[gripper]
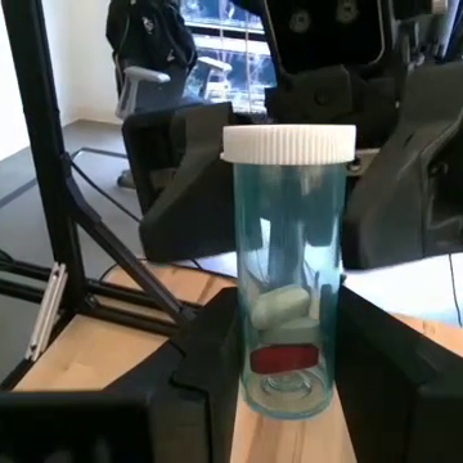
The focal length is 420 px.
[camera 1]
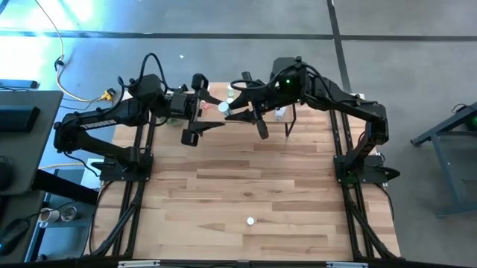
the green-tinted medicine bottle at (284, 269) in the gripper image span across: 0.9 in
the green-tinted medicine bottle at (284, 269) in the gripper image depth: 3.3 in
